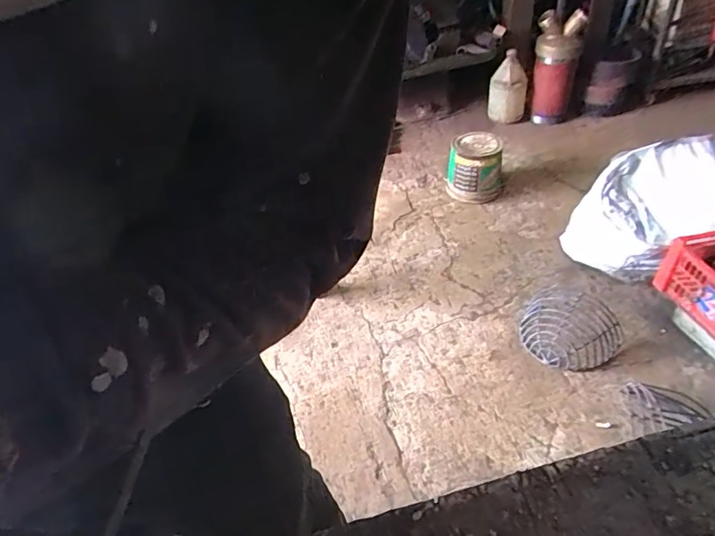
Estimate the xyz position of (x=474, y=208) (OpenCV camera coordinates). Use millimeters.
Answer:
(412, -210, 1815)

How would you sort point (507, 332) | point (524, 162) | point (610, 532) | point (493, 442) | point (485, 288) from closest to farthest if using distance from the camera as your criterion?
point (610, 532) → point (493, 442) → point (507, 332) → point (485, 288) → point (524, 162)

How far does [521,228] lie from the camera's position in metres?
1.655

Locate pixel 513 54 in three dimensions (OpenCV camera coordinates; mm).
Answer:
(604, -828, 1992)

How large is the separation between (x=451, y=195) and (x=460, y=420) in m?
0.864

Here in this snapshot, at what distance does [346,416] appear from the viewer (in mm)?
1229

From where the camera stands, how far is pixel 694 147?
46.25 inches

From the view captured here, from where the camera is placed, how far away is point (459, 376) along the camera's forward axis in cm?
128.5

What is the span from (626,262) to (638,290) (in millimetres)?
206

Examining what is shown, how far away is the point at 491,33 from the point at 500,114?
32.9cm

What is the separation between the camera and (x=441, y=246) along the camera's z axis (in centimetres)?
163.8

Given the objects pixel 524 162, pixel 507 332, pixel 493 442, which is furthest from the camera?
pixel 524 162

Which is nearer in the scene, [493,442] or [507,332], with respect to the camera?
[493,442]

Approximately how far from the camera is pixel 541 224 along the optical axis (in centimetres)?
168.9

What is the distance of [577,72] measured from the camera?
6.325 ft

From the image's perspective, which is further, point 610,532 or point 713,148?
point 713,148

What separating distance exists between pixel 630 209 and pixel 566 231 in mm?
219

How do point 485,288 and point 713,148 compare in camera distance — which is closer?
point 713,148

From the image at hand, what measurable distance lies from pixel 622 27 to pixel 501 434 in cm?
168.8

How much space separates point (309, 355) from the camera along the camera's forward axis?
1.377m

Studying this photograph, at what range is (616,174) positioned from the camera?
1.240 m

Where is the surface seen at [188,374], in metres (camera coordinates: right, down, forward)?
(-0.080, 0.051, 0.243)

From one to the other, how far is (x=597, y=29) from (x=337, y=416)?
1713 mm
